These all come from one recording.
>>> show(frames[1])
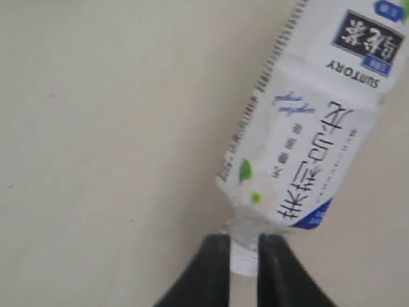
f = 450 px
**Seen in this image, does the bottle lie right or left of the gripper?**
Right

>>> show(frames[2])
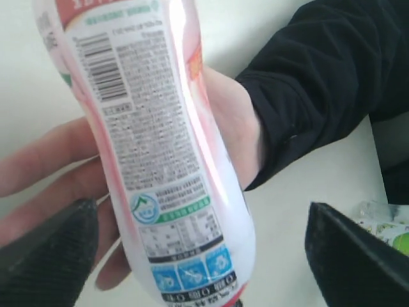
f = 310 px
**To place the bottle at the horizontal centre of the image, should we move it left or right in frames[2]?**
Right

